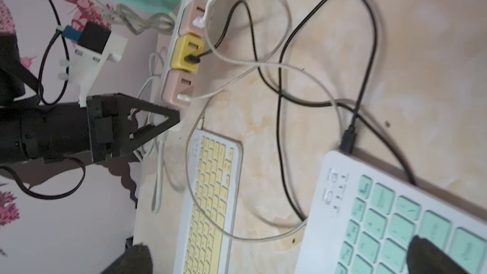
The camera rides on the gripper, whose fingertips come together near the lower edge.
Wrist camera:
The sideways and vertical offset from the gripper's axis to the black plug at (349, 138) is 5.6 cm right and 2.6 cm down.
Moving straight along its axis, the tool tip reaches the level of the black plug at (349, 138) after 11.5 cm.
